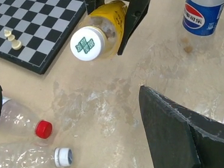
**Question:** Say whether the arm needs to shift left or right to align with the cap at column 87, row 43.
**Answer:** right

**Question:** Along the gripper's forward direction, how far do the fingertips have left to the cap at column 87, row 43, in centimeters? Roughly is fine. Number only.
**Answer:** 6

